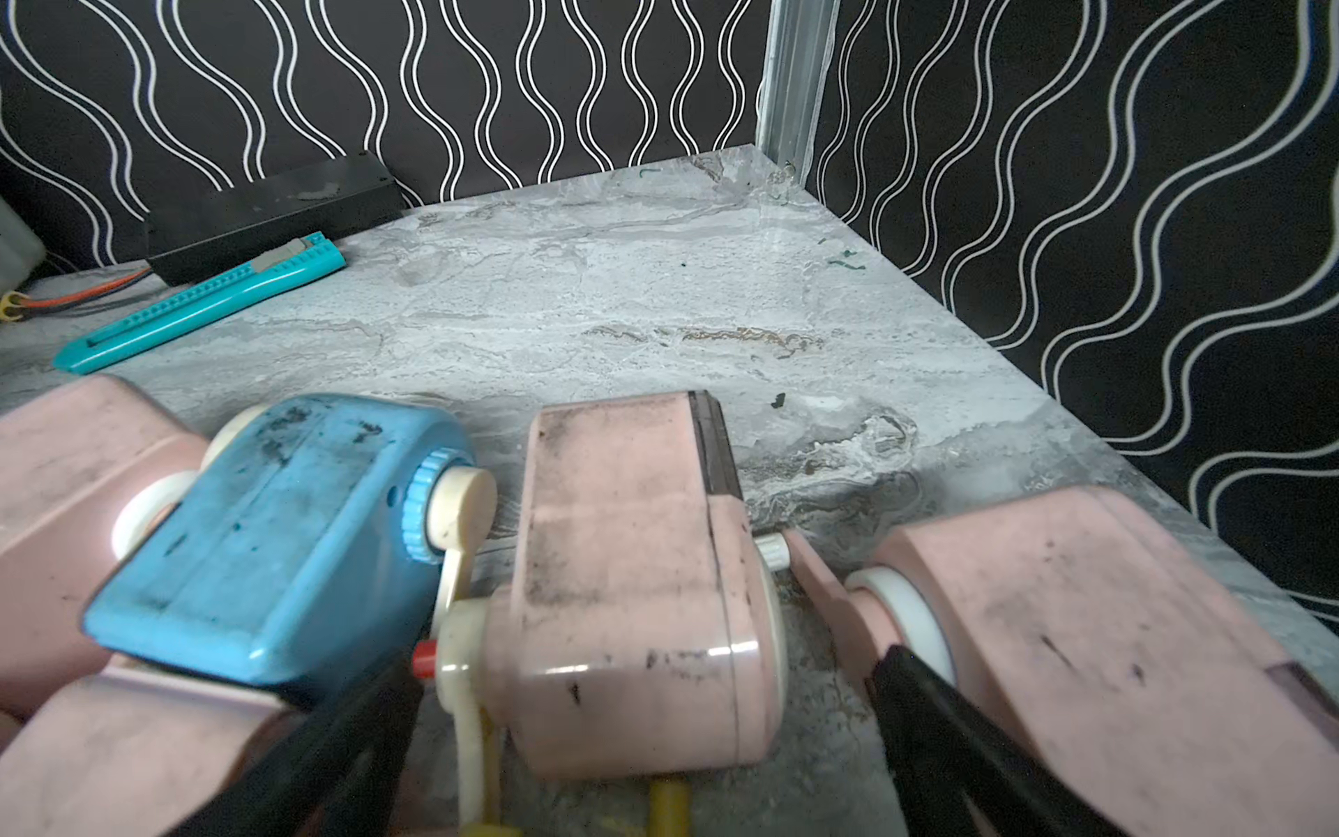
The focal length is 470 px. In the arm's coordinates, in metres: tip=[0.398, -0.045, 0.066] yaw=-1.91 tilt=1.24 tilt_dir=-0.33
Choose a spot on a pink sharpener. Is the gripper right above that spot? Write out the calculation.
Pink sharpener: pixel (623, 543)
Spot straight below the gripper: (657, 680)
Gap right in the image ~ -0.007 m
Gap up in the image ~ 0.025 m
Image right, in the arm's axes = (cos(yaw), sin(yaw)) = (cos(-1.91), sin(-1.91)) = (-0.333, -0.943)
Image up, in the arm's axes = (-sin(yaw), cos(yaw)) = (0.943, -0.333)
Move = gap right * image right + gap up * image up = -0.007 * (-0.333, -0.943) + 0.025 * (0.943, -0.333) = (0.026, -0.002) m
Target = tip + move = (0.398, -0.045) + (0.026, -0.002) = (0.424, -0.047) m
Distance to move = sqrt(0.026**2 + (-0.002)**2) = 0.026 m
Lined up (within 0.02 m)? 0.026 >= 0.02, so no
